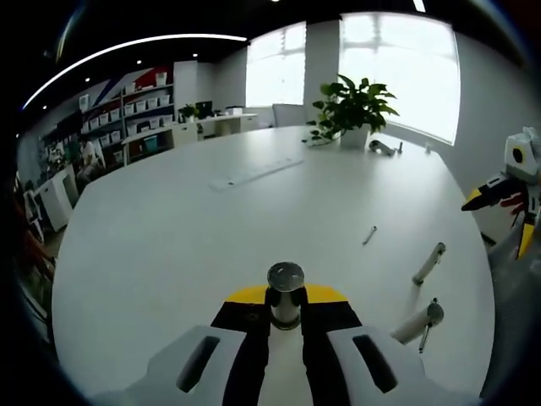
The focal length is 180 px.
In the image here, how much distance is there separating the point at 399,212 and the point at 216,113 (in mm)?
3776

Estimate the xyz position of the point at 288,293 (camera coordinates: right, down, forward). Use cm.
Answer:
(0.3, 4.4, 8.3)

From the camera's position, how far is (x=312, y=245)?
234mm

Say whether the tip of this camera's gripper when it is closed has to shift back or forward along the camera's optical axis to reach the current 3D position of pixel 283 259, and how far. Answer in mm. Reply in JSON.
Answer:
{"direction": "forward", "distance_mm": 98}

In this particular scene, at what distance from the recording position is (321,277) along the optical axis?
0.623 ft

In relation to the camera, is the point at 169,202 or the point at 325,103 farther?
the point at 325,103

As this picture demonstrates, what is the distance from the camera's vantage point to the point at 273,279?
8.8 cm

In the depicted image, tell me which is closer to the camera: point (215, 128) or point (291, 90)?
point (291, 90)

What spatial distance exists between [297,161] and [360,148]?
43.6 centimetres

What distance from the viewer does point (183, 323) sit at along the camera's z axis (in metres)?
0.13

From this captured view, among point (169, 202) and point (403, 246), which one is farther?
point (169, 202)

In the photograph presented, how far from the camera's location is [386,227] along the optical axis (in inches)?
10.52

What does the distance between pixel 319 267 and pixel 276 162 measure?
37.7 centimetres

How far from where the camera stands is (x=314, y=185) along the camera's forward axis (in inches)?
15.42

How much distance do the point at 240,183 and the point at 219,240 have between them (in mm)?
187

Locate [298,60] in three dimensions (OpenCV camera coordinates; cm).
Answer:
(29.5, -262.6, 242.2)

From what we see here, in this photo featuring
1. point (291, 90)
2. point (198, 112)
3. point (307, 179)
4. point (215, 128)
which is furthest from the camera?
point (215, 128)

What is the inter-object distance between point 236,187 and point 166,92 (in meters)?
5.32

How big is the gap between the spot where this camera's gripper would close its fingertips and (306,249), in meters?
0.12

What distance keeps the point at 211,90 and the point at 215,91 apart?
14.6cm

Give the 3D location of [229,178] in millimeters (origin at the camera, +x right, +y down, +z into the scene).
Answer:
(-128, -68, 415)

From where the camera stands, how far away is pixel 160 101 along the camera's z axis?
3305 mm

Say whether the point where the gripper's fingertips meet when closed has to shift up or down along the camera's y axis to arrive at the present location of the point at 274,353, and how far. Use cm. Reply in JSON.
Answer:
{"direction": "down", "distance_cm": 6.9}

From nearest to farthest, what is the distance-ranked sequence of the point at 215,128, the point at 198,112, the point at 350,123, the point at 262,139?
the point at 350,123, the point at 262,139, the point at 198,112, the point at 215,128

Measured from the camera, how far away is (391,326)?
0.419ft

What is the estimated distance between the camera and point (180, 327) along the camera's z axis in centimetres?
12.4

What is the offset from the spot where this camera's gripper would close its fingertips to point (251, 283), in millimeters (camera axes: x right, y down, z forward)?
(-37, 26, 65)
